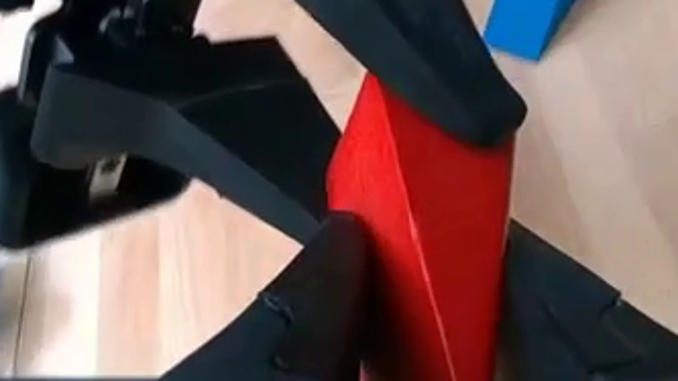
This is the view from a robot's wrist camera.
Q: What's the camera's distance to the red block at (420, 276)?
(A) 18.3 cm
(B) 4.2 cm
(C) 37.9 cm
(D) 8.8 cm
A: (D)
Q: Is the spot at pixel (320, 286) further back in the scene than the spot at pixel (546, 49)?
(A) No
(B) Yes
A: (A)
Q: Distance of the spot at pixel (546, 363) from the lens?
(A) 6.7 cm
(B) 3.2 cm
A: (A)
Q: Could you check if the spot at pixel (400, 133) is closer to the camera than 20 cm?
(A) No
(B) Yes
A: (B)
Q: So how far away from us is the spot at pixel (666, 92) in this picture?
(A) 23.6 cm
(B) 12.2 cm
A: (A)
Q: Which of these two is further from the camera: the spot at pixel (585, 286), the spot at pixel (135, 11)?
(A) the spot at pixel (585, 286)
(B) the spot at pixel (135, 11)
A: (B)
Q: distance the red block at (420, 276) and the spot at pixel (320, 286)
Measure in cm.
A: 1.6 cm.
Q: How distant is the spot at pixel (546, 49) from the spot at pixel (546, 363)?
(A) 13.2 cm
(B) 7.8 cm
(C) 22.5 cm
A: (C)
